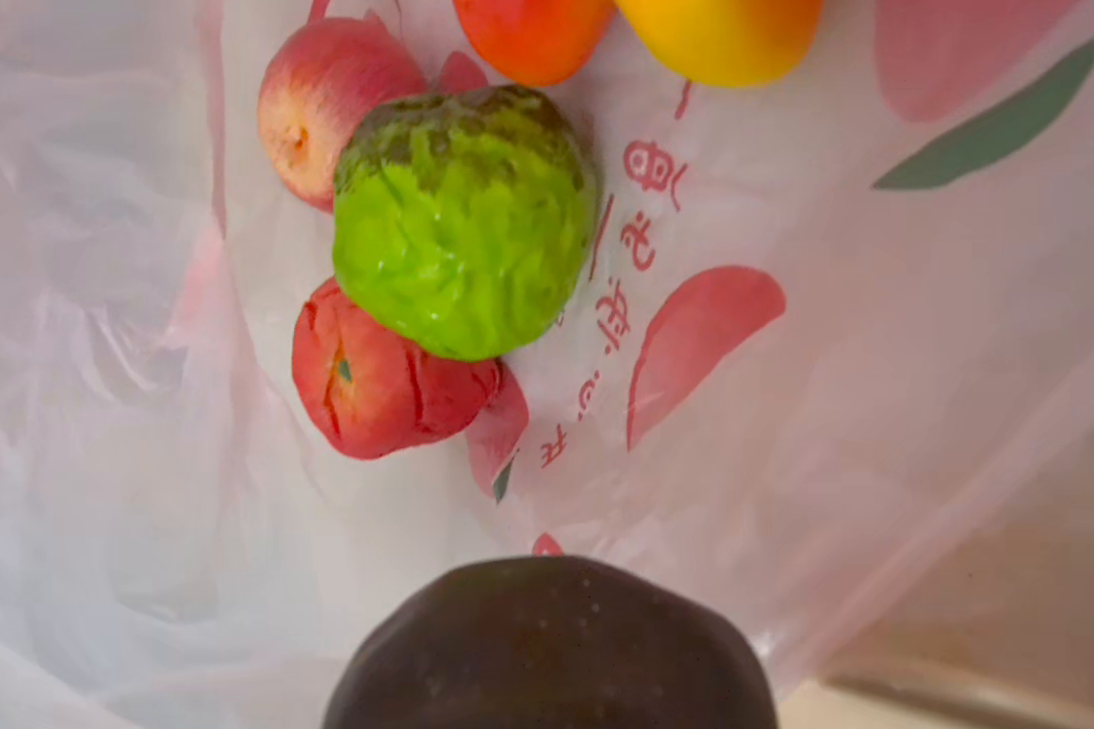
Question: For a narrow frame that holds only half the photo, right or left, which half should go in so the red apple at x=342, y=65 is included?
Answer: left

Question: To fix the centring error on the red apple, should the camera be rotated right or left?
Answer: left

